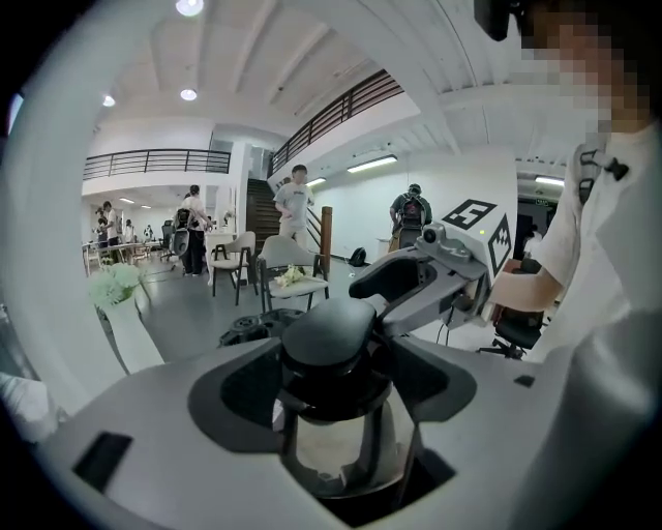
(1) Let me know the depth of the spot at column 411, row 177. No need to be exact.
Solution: 108 in
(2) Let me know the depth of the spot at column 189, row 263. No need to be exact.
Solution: 89 in
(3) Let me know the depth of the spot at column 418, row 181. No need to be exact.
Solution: 104 in
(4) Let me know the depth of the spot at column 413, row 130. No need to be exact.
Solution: 76 in
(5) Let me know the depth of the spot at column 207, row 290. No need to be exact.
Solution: 71 in
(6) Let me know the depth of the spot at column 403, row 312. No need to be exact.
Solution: 5 in
